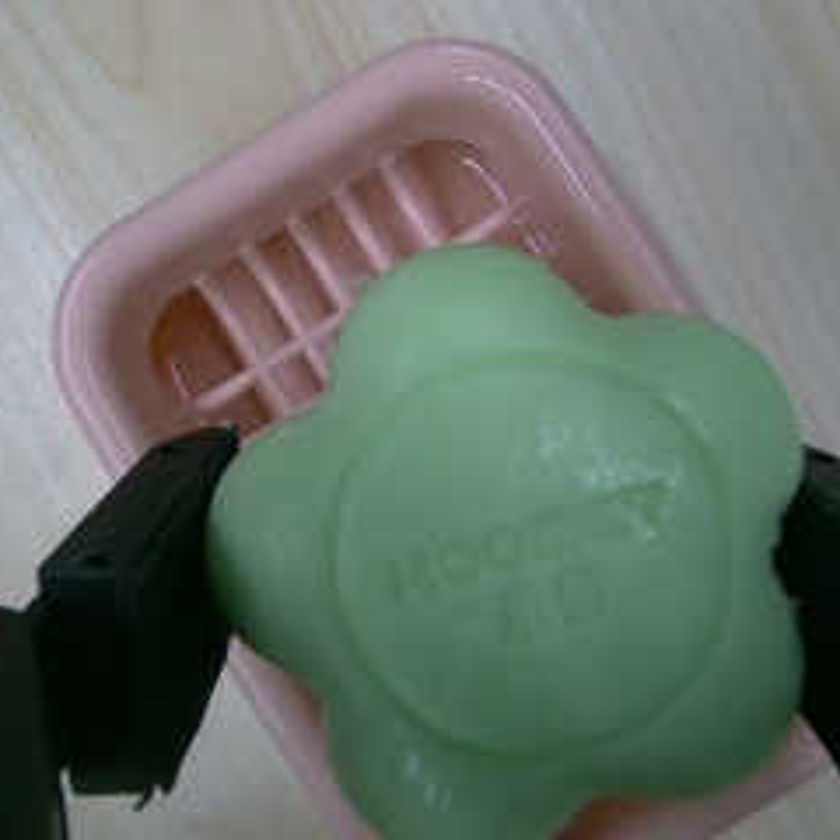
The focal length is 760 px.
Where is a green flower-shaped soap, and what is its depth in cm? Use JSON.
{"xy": [509, 561], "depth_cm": 5.9}
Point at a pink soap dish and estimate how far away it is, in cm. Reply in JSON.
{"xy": [194, 264], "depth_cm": 11.5}
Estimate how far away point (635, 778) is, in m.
0.06
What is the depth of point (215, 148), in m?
0.14
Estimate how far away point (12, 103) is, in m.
0.14
